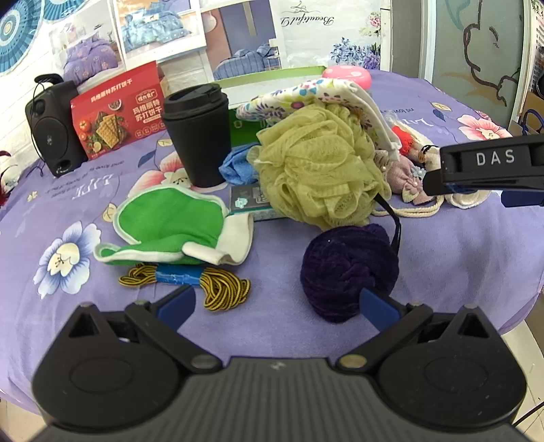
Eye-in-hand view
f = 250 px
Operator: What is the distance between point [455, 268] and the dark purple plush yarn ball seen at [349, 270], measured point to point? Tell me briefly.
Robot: That's roughly 11.8 cm.
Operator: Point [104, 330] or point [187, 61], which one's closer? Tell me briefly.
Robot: The nearer one is point [104, 330].
